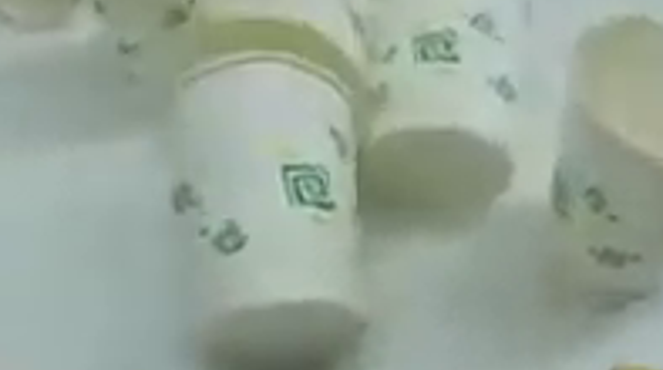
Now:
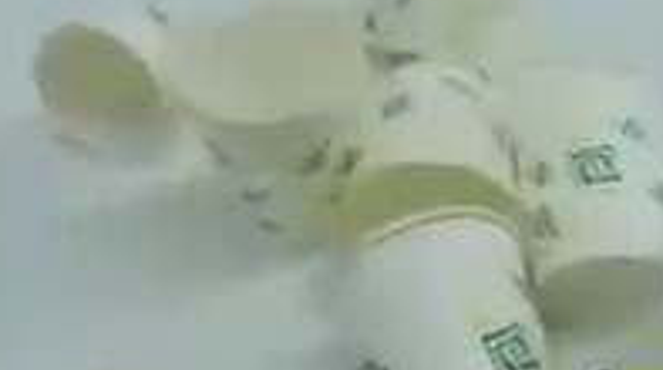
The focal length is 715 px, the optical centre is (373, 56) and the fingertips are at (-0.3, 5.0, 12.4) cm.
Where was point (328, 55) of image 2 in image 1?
out of view
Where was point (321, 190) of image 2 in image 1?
[184, 46]
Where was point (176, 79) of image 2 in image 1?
out of view
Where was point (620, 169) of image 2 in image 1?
[460, 53]
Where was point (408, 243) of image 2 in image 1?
[226, 80]
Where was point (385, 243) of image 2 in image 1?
[205, 78]
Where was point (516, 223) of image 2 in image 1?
[348, 85]
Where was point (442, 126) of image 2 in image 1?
[301, 0]
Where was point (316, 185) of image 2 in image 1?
[179, 40]
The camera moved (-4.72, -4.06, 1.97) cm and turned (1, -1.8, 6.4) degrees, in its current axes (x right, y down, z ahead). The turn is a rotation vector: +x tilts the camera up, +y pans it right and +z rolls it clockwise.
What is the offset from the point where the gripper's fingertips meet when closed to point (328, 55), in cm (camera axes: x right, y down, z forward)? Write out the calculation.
In image 1: out of view, so can't triangulate
Depth by eye ≈ 27.1 cm
Right of the camera = (x - centre x) * depth / focal length = (328 - 373) * 27.1 / 715 = -1.7 cm
Down from the camera = (y - centre y) * depth / focal length = (55 - 56) * 27.1 / 715 = 0.0 cm
Offset = (right, down, depth) - fingertips = (-1.7, 0.0, 27.1) - (-0.3, 5.0, 12.4) = (-1.4, -5.0, 14.7) cm
If I closed now, would that point be between the fingertips? no
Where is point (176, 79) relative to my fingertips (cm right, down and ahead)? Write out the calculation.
In image 1: out of view, so can't triangulate
Depth by eye ≈ 26.0 cm
Right of the camera ≈ -7.4 cm
Down from the camera ≈ 0.8 cm
Offset = (right, down, depth) - fingertips = (-7.4, 0.8, 26.0) - (-0.3, 5.0, 12.4) = (-7.1, -4.2, 13.6) cm
If I closed now, would that point be between the fingertips? no
